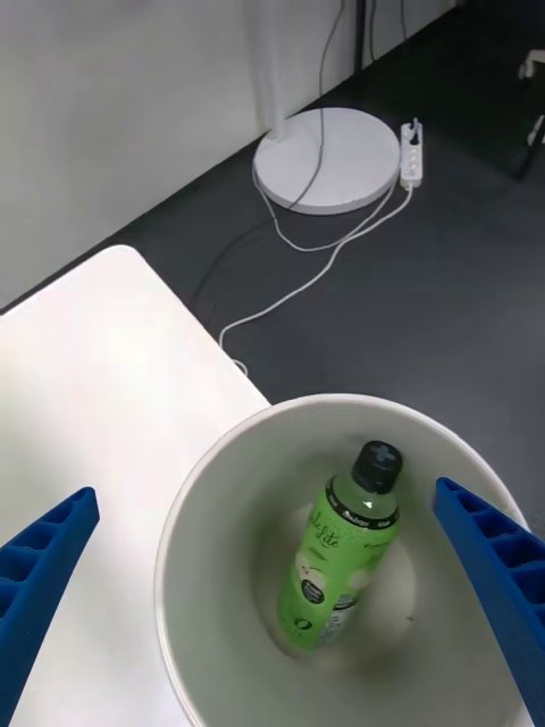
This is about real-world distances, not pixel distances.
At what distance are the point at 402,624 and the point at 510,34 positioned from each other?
2592 mm

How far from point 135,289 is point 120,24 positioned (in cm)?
109.1

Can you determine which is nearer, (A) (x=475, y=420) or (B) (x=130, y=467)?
(B) (x=130, y=467)

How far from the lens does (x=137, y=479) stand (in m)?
0.52

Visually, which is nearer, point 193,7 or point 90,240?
point 193,7

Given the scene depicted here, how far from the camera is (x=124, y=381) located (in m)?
0.58

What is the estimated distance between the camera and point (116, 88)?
4.489 ft

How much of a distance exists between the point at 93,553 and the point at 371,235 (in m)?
1.40

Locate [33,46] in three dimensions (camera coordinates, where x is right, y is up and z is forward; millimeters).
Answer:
(-618, 849, 1166)

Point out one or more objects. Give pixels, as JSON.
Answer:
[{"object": "clear glossy plastic bottle", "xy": [340, 545]}]

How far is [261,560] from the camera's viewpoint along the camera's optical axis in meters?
0.45

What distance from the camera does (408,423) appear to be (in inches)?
11.09

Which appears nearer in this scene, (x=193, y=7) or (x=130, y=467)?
(x=130, y=467)

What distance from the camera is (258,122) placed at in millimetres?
1827

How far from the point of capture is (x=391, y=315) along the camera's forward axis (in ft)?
4.64

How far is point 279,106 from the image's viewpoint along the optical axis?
1.73 m

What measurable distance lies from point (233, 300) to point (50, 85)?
0.81 metres

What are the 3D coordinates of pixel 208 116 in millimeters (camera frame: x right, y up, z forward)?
(-222, 937, 1654)
